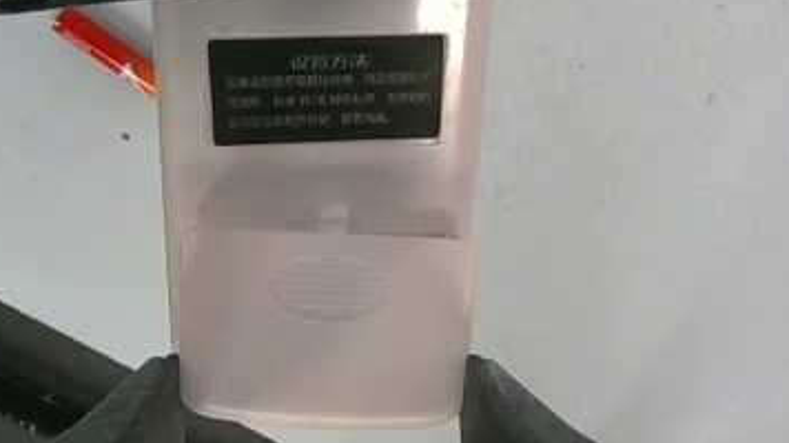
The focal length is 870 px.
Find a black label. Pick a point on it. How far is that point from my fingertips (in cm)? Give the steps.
Where the fingertips would meet: at (323, 374), depth ≈ 14.9 cm
Black label: at (284, 91), depth ≈ 13.0 cm
Ahead = object depth − fingertip depth = 13.0 − 14.9 = -1.9 cm
Right of the fingertips ≈ -0.6 cm
Down from the fingertips ≈ -4.4 cm
Distance = √(ahead² + right² + down²) = √((-1.9)² + (-0.6)² + (-4.4)²) = 4.8 cm
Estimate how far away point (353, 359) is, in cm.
14.6
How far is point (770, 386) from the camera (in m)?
0.382
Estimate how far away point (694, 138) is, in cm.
33.5
